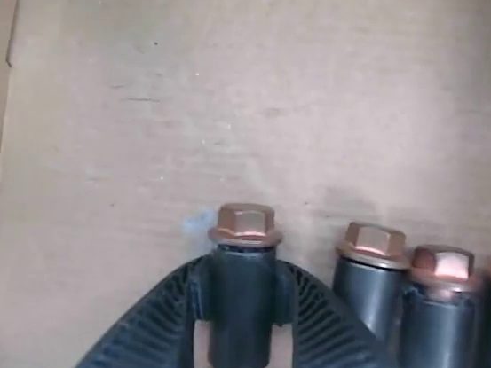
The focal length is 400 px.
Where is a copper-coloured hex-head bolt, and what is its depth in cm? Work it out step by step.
Location: (245, 224)
Endpoints: (217, 225), (274, 225)
Span in pixels = 274 − 217 = 57 px
Physical span ≈ 1.6 cm
Distance from the camera = focal length × physical span / span in pixels = 400 × 1.6 / 57 = 11.2 cm
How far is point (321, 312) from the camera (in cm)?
10.0
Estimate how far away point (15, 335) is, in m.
0.144
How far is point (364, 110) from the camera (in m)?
0.126
